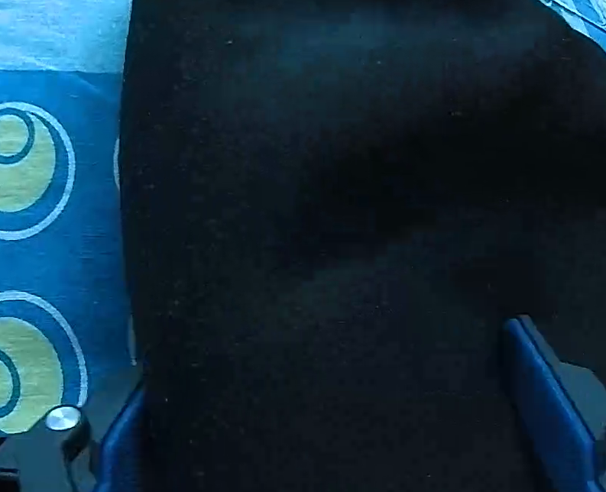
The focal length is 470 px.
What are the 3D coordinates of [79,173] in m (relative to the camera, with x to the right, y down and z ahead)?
(-0.057, -0.017, 0.109)

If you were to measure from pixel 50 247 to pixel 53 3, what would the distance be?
0.239ft

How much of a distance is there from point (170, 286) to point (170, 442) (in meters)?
0.03

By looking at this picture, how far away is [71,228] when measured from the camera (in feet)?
0.35

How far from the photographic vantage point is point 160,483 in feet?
0.28

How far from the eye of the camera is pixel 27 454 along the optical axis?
0.06m

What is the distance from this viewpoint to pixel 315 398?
91 mm

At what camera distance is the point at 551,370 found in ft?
0.28

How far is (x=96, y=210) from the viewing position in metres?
0.11

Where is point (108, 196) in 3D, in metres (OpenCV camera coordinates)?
(-0.050, -0.012, 0.112)

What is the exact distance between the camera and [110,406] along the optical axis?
3.18 inches

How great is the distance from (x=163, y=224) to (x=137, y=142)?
19 millimetres

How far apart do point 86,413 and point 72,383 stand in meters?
0.02

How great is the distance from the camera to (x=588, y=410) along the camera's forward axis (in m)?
0.07

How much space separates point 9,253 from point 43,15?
0.07 metres

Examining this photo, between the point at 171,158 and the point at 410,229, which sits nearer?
the point at 171,158

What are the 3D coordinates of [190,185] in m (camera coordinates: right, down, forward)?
(-0.023, -0.012, 0.092)

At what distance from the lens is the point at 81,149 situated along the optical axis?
11.0 cm

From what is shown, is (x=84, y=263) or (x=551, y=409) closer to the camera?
(x=551, y=409)

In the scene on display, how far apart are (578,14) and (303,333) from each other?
376 mm
